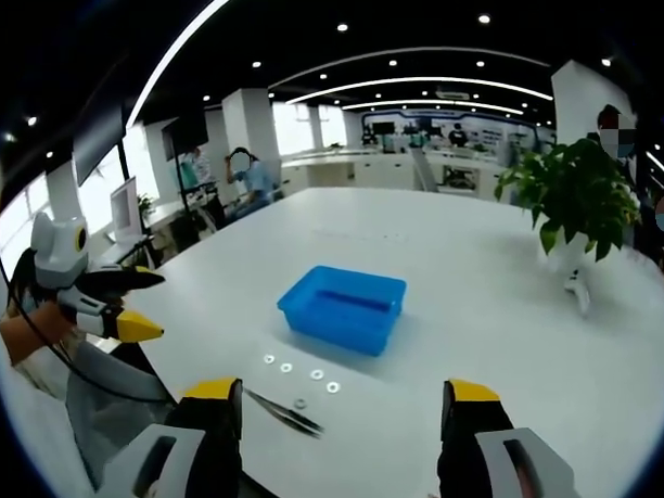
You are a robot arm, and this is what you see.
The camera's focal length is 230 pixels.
Judging from the image, how far is the surface at (171,422) from the surface at (411,173) in m? Number only.

2.78

How far does the surface at (355,359) lie from the point of view of this shot in m? Number only.

0.28

Give me the depth of the surface at (171,422). (Unit: m) Number only.

0.05

Camera distance of the surface at (386,171) in m? Number only.

2.61

Which is further off, the surface at (387,133) or the surface at (411,173)?

surface at (387,133)

Depth reading at the surface at (413,137) in m? Number only.

4.74

